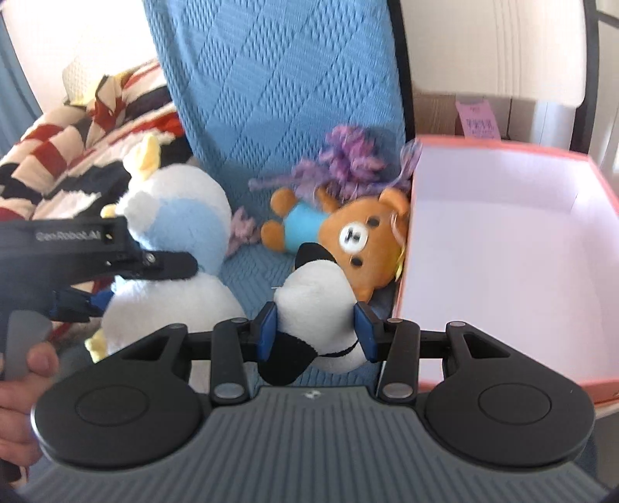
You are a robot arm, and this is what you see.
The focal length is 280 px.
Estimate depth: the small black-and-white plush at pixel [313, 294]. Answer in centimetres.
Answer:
12.3
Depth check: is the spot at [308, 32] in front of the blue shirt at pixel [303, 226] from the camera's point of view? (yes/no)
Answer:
yes
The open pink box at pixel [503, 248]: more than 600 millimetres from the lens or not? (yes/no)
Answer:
no
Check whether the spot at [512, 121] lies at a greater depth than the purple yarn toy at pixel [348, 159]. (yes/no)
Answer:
yes
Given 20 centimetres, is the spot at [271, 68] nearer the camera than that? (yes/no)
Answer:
no
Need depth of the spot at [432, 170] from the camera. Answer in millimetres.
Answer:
384
